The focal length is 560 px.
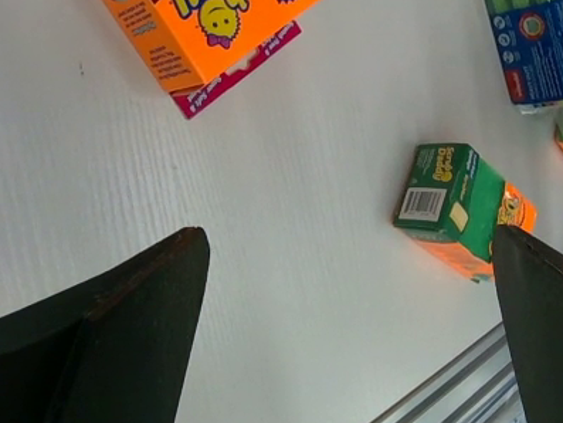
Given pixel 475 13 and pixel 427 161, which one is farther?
pixel 475 13

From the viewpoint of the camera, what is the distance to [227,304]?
0.333 m

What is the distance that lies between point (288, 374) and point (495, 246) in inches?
9.66

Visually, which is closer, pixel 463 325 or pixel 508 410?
pixel 463 325

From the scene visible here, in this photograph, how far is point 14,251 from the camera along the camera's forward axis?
0.265m

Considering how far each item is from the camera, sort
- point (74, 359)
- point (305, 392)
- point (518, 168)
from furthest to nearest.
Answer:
point (518, 168)
point (305, 392)
point (74, 359)

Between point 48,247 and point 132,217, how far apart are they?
0.042 metres

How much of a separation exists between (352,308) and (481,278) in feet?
0.462

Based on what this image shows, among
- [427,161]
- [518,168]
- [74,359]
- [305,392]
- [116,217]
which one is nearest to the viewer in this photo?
[74,359]

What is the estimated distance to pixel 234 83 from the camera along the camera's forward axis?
32.4cm

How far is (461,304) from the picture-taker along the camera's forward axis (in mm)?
472

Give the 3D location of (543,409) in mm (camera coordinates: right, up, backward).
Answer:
(52, -40, -108)

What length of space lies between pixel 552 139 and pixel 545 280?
0.520 m

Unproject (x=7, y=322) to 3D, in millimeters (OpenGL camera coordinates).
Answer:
(-42, -17, -92)

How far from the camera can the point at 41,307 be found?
98mm

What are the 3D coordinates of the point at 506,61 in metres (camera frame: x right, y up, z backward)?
(0.208, 0.138, -0.484)

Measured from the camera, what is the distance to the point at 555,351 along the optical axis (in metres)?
0.100

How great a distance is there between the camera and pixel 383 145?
404mm

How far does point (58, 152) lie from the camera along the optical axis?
0.273 m

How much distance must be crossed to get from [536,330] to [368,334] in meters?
0.301

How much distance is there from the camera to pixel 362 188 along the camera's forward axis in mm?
393

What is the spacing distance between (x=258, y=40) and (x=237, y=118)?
5.6cm
